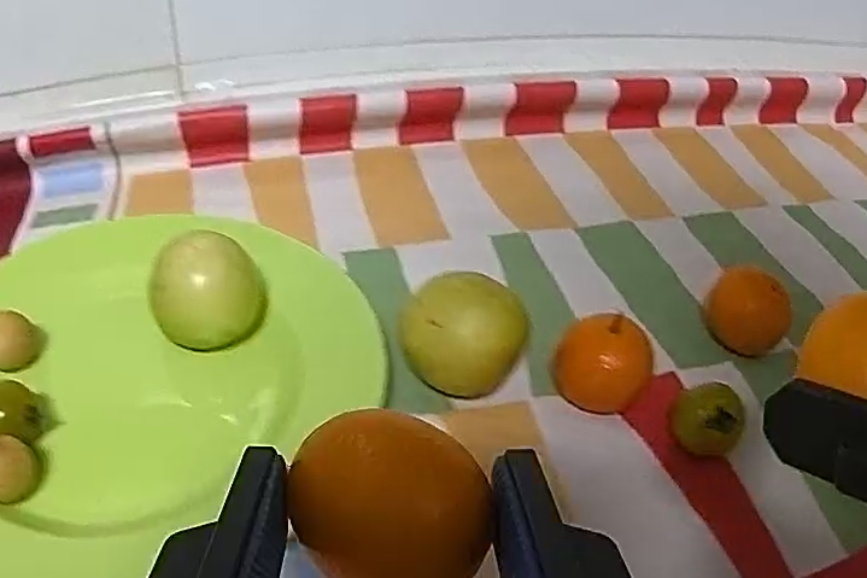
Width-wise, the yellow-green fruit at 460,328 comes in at 4.7 cm.
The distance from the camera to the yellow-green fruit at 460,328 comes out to 27.4 cm.
